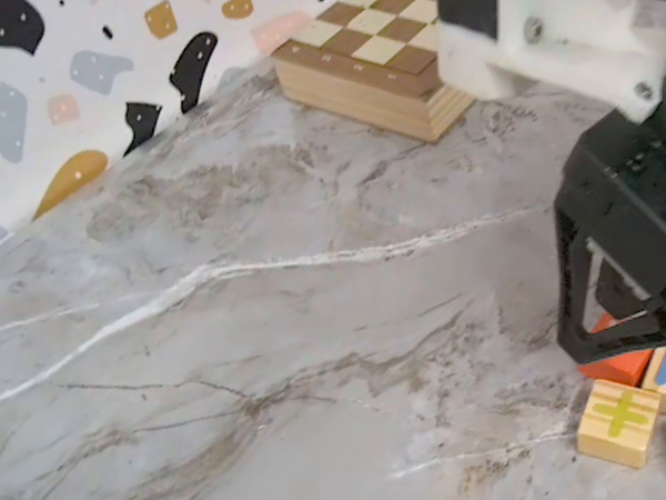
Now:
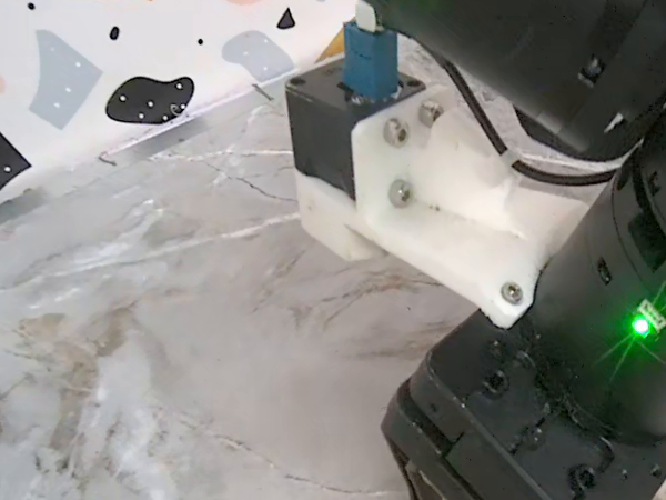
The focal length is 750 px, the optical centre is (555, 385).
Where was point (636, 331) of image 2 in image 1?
moved
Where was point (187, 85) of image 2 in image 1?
out of view
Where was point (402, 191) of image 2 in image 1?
moved
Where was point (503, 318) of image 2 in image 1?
moved
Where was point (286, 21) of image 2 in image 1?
out of view
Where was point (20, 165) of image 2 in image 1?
out of view
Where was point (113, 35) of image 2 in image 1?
out of view
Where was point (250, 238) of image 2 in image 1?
out of view
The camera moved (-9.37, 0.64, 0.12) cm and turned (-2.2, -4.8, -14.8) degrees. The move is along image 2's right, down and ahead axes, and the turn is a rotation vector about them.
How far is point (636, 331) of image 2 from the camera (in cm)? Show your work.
Same point in image 1: it moved, so can't triangulate
Estimated depth ≈ 16.7 cm
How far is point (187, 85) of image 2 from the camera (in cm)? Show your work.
Same point in image 1: out of view, so can't triangulate
Estimated depth ≈ 43.5 cm
